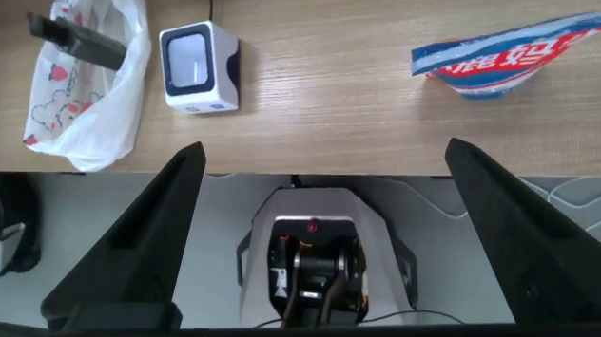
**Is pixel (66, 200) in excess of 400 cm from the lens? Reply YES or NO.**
NO.

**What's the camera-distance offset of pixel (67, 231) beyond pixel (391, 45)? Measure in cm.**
128.5 cm more distance.

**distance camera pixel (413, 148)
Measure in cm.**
38.3 cm, roughly.

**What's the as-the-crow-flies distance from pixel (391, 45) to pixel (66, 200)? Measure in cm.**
Roughly 193.9 cm.

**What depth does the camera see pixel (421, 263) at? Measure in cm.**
108.3 cm or so.

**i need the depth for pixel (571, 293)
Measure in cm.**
The camera is 6.4 cm from pixel (571, 293).

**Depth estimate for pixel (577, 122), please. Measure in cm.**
The camera is 32.6 cm from pixel (577, 122).

